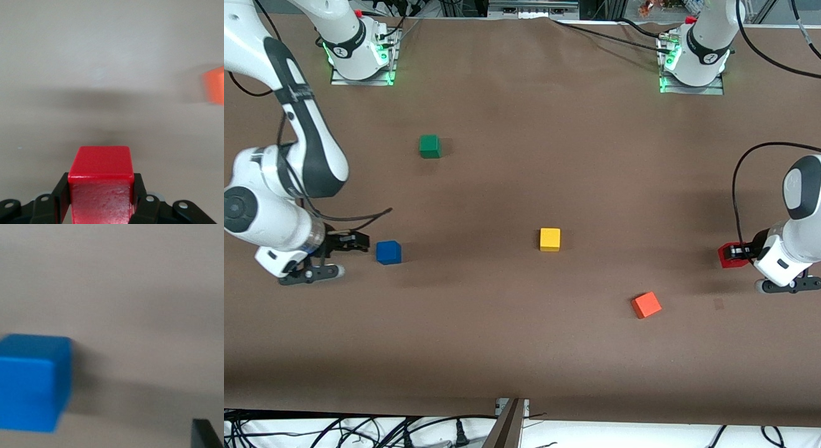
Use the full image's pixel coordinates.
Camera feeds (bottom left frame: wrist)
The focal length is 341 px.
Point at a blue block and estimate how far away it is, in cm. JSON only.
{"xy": [24, 382], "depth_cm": 20.8}
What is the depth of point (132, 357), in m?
0.255
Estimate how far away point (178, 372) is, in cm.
25.4
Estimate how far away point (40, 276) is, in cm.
24.8
